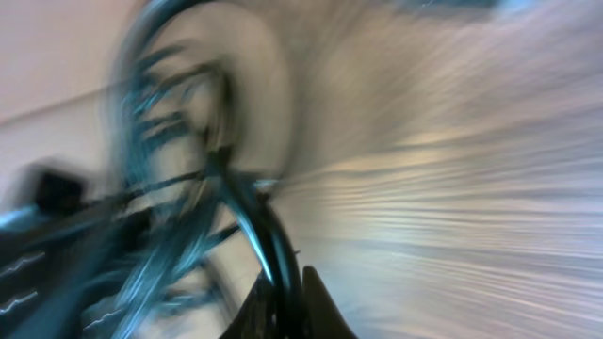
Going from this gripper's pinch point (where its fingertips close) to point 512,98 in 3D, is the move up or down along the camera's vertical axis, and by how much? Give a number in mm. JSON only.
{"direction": "up", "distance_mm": 62}

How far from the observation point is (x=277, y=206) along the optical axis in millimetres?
395

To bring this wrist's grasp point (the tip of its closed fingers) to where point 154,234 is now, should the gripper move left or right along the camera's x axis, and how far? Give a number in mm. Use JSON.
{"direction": "left", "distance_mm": 74}

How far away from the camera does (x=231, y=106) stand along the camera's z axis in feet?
1.102

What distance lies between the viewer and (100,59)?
0.621 metres

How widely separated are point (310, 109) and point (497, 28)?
0.446 ft

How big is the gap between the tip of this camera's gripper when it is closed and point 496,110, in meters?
0.107

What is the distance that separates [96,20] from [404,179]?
1.894ft

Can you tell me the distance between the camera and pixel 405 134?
0.563 ft

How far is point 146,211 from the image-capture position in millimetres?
160

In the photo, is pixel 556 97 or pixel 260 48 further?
pixel 260 48

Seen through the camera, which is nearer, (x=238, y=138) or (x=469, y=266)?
(x=469, y=266)

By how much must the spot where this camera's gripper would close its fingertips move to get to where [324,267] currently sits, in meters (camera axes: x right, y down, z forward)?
(0.032, 0.088, 0.279)

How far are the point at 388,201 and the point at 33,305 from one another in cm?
20.0

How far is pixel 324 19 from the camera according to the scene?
6.90 inches

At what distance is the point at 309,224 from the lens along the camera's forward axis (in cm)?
34.3

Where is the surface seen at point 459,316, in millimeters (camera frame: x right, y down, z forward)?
(114, 106, 215)

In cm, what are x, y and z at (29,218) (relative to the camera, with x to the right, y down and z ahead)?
(-16.9, 3.2, 19.0)

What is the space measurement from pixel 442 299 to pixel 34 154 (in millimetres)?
876

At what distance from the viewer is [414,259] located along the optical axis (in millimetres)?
224

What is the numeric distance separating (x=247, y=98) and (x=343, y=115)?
0.131m

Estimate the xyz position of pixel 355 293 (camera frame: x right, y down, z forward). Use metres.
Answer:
(0.063, 0.140, 0.339)

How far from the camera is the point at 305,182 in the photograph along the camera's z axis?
0.297m

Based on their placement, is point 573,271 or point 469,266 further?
point 469,266

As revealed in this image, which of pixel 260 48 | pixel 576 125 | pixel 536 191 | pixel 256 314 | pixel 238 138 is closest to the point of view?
pixel 256 314

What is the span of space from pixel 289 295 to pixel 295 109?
19.2 centimetres

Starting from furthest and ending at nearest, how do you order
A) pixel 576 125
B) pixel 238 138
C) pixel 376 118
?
pixel 238 138, pixel 376 118, pixel 576 125
